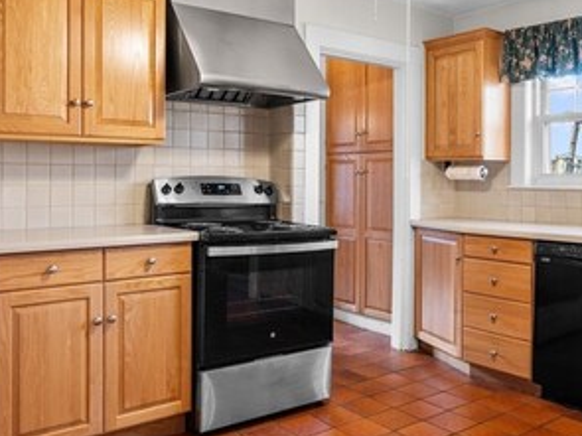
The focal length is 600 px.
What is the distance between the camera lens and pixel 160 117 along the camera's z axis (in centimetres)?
291

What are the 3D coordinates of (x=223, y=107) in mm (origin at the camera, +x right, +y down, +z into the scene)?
(-374, -635, 3424)

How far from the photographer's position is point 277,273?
2928 millimetres

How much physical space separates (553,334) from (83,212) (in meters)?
2.43

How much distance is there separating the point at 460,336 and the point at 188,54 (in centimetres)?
222

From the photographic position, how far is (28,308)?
2396 mm

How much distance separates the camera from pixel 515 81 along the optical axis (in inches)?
149

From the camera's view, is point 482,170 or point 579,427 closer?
point 579,427

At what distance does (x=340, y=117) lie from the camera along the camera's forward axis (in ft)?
15.7

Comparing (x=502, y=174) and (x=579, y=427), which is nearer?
(x=579, y=427)

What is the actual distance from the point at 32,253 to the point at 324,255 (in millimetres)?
1341

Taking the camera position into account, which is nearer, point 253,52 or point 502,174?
point 253,52

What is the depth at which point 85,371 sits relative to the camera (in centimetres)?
255

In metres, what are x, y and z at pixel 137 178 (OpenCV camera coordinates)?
(-0.79, -0.21, 3.17)

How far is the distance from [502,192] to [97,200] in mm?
2534

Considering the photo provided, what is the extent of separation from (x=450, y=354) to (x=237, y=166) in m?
1.72

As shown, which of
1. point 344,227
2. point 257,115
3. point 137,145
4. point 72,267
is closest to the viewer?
point 72,267

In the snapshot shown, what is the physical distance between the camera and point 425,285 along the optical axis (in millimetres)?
3919

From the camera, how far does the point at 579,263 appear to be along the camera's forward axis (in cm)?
292

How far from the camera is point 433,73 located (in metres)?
4.02

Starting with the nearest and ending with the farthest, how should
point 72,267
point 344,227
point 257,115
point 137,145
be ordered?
point 72,267 → point 137,145 → point 257,115 → point 344,227

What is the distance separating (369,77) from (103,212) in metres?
2.30

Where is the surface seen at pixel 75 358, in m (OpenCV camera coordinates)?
(-0.85, 0.55, 2.52)
